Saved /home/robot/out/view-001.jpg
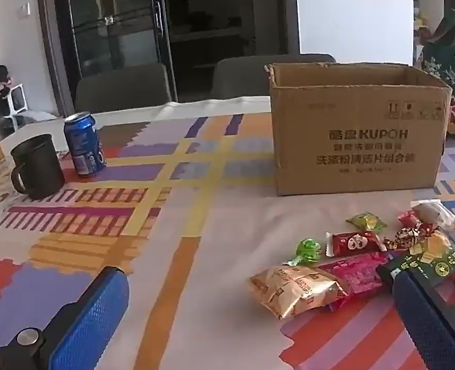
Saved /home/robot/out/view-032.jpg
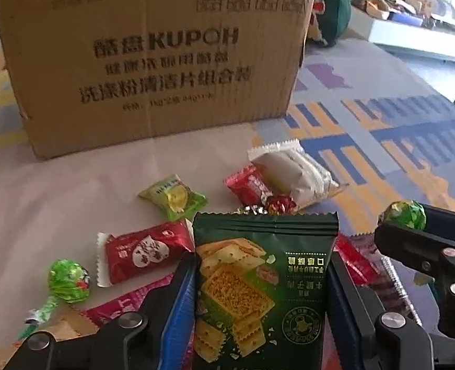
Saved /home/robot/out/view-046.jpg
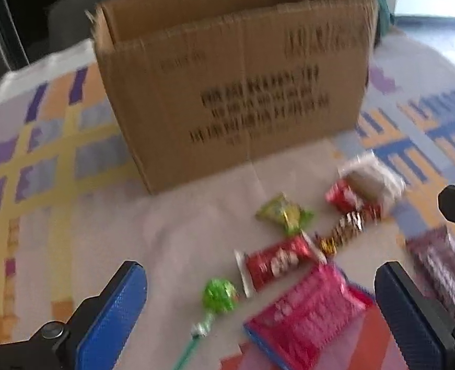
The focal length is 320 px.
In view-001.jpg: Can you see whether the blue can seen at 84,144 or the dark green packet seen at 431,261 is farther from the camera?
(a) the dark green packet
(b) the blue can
b
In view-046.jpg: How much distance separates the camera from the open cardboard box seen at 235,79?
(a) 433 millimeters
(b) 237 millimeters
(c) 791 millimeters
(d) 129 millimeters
b
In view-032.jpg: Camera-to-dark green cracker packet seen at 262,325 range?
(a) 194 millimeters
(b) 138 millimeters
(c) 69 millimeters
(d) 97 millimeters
d
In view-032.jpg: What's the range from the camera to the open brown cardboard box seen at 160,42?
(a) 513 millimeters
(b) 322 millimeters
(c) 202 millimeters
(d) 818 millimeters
c
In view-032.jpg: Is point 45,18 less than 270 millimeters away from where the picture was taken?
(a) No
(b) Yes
b
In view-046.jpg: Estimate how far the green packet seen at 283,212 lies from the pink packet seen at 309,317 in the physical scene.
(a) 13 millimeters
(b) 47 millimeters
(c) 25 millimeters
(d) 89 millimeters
d
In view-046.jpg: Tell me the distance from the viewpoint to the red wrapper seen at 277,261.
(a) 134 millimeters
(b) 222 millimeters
b
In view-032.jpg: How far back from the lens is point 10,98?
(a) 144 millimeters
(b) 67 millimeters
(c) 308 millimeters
c
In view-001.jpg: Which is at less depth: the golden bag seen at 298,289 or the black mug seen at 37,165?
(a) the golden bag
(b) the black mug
a
